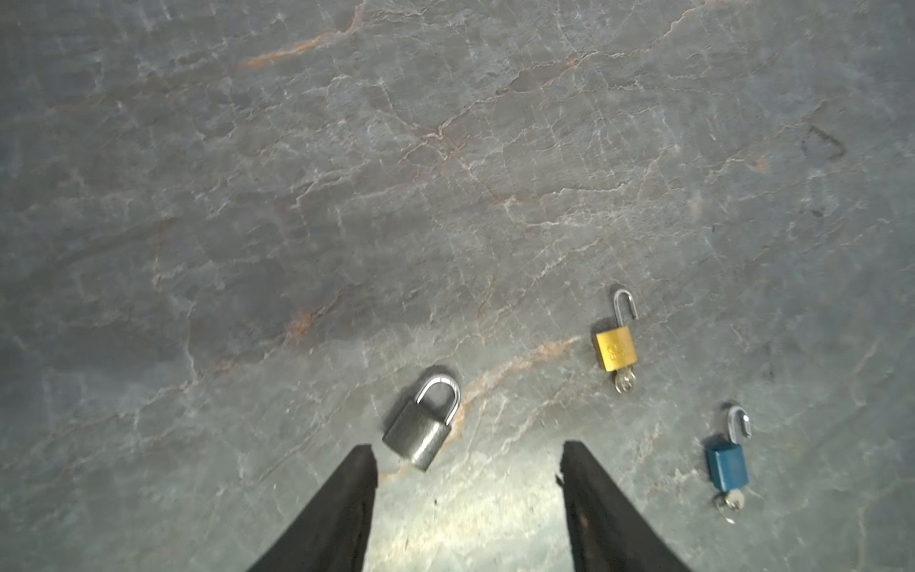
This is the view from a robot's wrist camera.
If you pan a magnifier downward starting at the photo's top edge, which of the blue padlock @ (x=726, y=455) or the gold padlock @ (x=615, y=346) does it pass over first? the gold padlock
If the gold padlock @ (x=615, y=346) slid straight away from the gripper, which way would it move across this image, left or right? right
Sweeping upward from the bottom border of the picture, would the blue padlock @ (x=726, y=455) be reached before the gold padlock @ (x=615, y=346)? yes
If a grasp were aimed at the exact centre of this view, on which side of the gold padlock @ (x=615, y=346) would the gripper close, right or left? left
